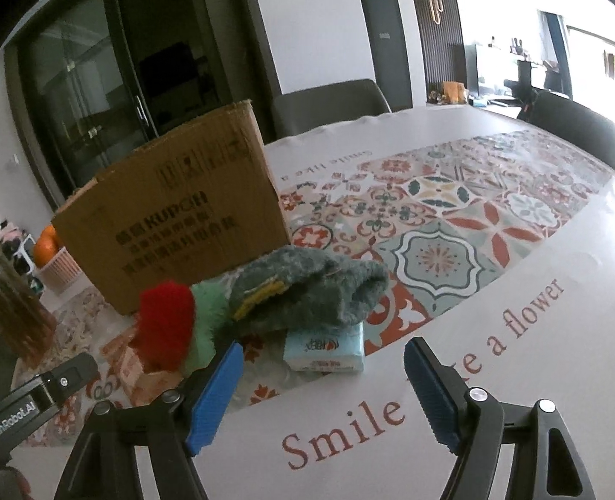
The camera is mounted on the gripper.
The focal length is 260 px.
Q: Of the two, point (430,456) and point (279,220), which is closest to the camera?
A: Point (430,456).
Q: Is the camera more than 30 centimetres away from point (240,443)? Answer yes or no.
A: No.
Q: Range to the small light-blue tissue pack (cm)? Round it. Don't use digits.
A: Sixteen centimetres.
